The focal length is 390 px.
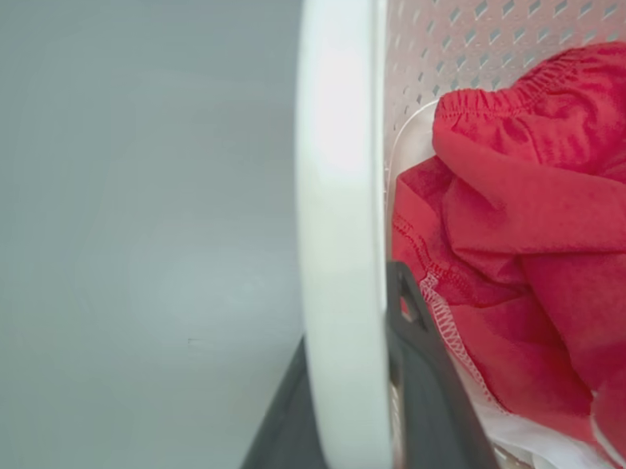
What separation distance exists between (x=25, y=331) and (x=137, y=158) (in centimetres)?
10.7

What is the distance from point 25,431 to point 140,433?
58 millimetres

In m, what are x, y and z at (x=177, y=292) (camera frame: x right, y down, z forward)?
(-0.071, 0.032, 0.218)

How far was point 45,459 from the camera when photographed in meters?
0.20

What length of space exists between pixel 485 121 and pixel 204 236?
6.09 inches

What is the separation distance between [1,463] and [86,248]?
0.386 feet

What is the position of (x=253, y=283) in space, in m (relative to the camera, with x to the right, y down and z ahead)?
(-0.031, 0.027, 0.217)

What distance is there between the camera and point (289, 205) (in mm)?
220

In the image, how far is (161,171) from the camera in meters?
0.23

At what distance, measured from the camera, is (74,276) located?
22.0cm

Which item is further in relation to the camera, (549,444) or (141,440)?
(141,440)

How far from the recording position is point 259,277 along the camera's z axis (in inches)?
8.55

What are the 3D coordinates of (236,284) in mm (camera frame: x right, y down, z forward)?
(-41, 28, 218)

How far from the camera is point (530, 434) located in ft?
0.44

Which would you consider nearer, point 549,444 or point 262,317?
point 549,444

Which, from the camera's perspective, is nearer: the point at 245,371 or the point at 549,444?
the point at 549,444

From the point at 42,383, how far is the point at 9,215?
0.09 m

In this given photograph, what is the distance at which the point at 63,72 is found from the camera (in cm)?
23.4

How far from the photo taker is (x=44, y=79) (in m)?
0.23

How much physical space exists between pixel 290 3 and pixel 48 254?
7.60 inches

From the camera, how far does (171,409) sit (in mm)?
207
